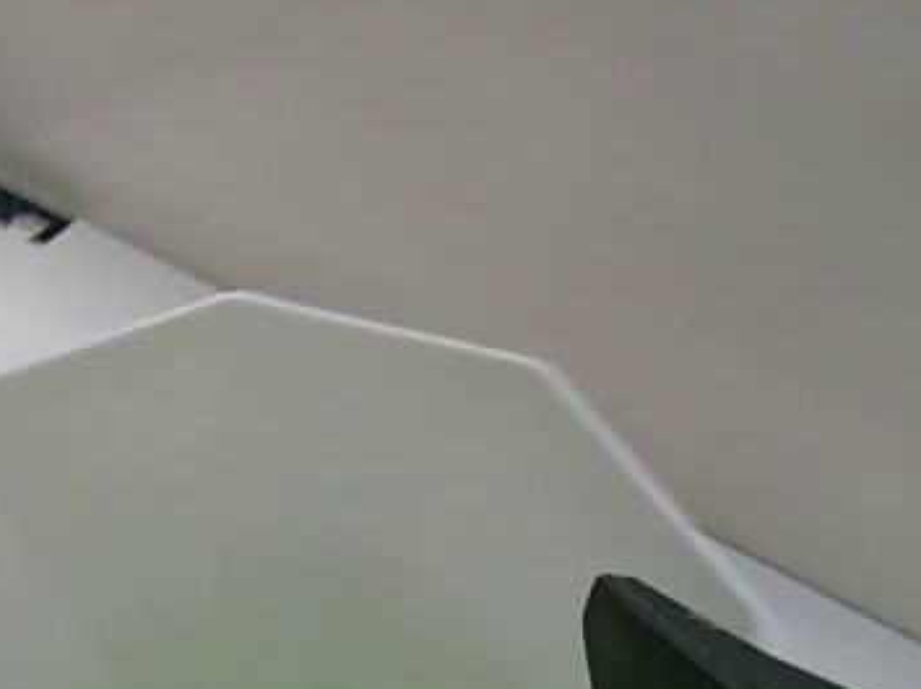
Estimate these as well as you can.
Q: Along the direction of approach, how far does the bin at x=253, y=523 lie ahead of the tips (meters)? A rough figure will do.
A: 0.12 m
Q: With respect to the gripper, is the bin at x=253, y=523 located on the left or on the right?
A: left
